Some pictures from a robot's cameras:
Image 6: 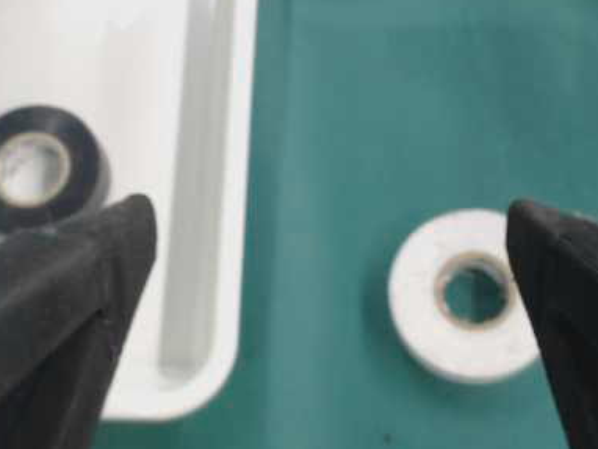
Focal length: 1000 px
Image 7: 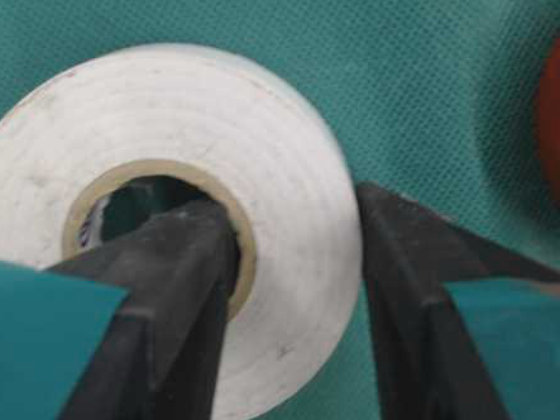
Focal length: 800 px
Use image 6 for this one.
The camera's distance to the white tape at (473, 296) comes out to 18 inches.
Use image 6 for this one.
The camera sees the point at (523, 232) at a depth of 6 inches.
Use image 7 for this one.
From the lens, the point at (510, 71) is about 6 inches away.
